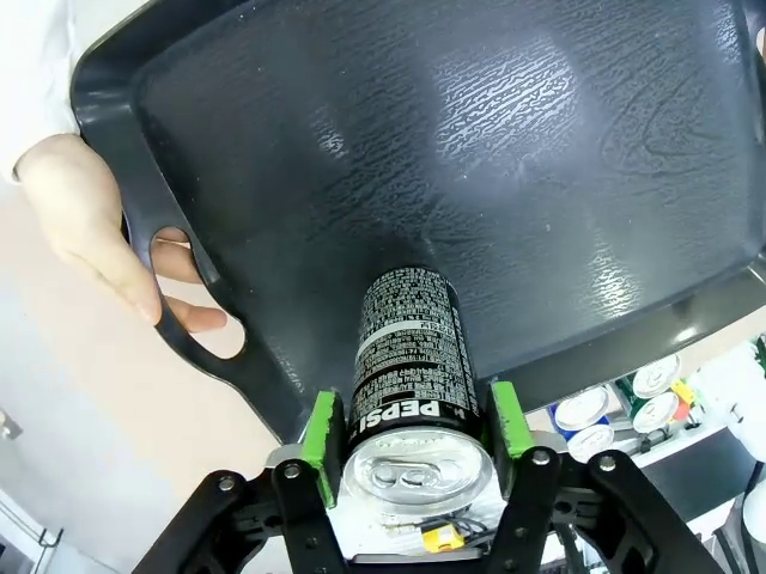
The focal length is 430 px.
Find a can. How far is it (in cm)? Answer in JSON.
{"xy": [419, 460], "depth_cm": 12.6}
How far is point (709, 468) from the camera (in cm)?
75.6
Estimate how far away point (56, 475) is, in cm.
218.7
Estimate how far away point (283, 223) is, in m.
0.237
